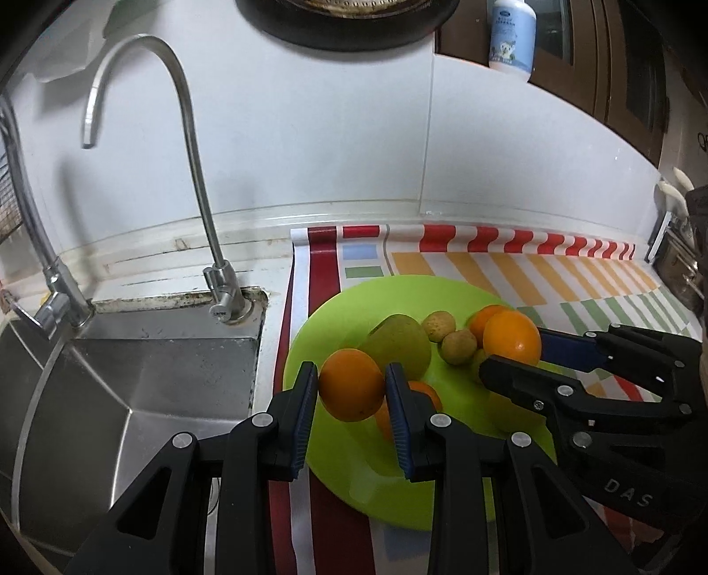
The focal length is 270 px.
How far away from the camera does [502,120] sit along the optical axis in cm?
23.9

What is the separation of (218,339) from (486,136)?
381mm

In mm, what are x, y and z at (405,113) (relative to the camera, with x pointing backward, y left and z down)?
(-238, -60, -201)

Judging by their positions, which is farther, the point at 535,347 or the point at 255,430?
the point at 535,347

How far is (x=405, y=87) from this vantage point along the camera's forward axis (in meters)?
0.217

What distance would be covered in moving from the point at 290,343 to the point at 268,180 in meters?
0.184

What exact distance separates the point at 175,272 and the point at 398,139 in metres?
0.322

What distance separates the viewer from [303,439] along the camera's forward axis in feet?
0.260

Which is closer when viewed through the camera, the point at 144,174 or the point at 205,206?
the point at 205,206

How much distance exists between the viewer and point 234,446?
6.3 cm

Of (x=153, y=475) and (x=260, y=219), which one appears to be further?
(x=260, y=219)

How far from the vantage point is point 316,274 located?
0.978ft

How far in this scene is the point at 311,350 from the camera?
19.6 centimetres

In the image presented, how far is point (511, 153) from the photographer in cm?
26.9

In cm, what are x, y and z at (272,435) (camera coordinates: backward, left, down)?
(-7.3, 2.4, 4.1)

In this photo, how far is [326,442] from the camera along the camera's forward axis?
14.4 centimetres

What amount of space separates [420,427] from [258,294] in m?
0.245

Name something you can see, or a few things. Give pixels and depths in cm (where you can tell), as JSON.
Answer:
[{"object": "thin curved tap", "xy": [197, 181], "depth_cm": 17.6}, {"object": "soap bottle", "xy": [510, 37]}, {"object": "green pear", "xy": [400, 343], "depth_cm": 16.5}, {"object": "steel sink", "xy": [132, 380], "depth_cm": 20.5}, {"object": "orange", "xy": [351, 384], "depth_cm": 11.4}, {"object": "lime green plate", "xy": [400, 285], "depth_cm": 25.7}]
